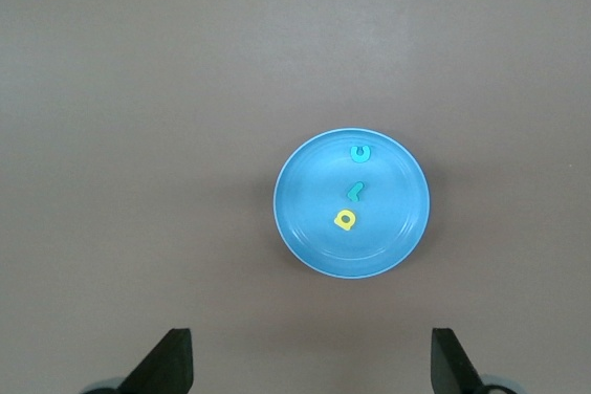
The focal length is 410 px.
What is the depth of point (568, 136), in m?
0.52
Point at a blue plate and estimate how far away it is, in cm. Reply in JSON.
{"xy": [352, 204], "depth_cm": 53.5}
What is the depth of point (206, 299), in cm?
57.4
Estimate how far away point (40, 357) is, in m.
0.60
